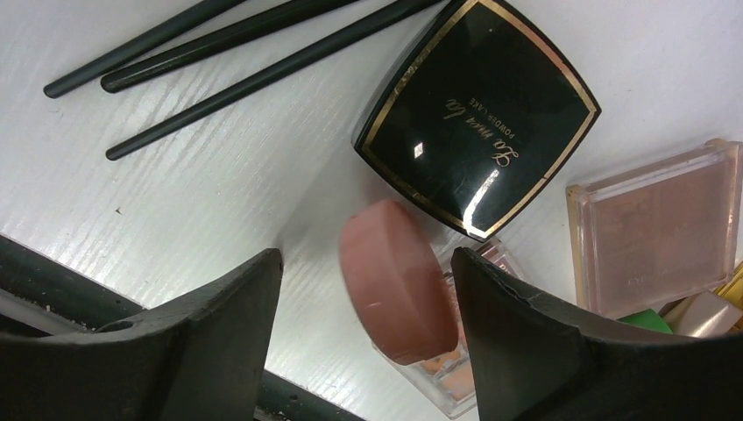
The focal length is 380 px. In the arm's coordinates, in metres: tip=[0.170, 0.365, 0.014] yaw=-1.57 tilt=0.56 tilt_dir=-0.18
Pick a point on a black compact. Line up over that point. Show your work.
Black compact: pixel (484, 113)
Going straight down, the gripper lands at: (365, 254)
Gap right in the picture ≈ 0.037 m
Gap up in the picture ≈ 0.055 m
Picture right, in the arm's axes = (cos(yaw), sin(yaw)) = (cos(-1.57), sin(-1.57)) = (0.001, -1.000)
Picture up, in the arm's axes = (-sin(yaw), cos(yaw)) = (1.000, 0.001)
Move = gap right * picture right + gap up * picture up = 0.037 * (0.001, -1.000) + 0.055 * (1.000, 0.001) = (0.055, -0.037) m
Goal = tip + move = (0.170, 0.365) + (0.055, -0.037) = (0.225, 0.328) m
Length of the move = sqrt(0.055^2 + (-0.037)^2) = 0.066 m
Lined up to begin with (within 0.02 m)? 0.066 >= 0.02, so no
